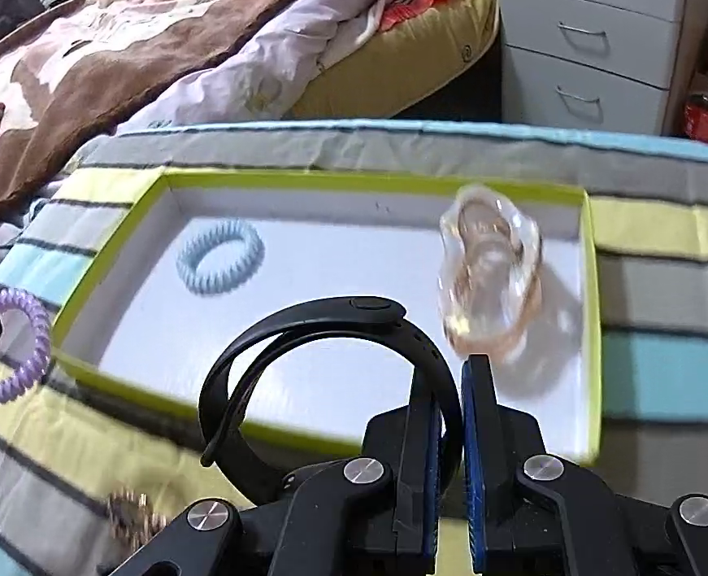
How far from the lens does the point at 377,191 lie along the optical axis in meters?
0.286

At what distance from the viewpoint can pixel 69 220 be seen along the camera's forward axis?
0.379 meters

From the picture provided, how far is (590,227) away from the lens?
22.4 centimetres

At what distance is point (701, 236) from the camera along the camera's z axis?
0.243 metres

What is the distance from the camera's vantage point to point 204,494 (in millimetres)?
210

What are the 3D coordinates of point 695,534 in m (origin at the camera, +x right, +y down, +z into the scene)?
(0.049, 0.040, 0.056)

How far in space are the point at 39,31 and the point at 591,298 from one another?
6.468ft

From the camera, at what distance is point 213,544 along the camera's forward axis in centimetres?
6.6

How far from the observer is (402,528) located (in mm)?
72

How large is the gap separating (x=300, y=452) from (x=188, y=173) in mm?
204

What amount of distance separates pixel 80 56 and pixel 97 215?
2.224 feet

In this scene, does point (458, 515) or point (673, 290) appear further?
point (673, 290)

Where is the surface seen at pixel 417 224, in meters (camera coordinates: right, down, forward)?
(0.037, -0.037, 0.291)

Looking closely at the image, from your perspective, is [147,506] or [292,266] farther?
[292,266]

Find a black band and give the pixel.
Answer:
(320,318)

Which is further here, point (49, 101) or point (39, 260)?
point (49, 101)

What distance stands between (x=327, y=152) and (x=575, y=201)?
186mm

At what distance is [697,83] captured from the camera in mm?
810
